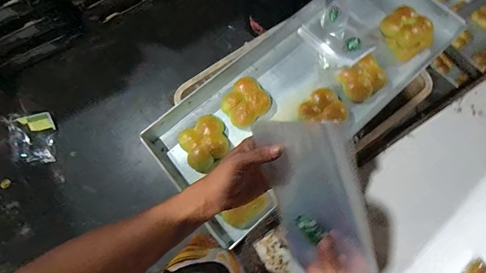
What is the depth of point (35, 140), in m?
1.423
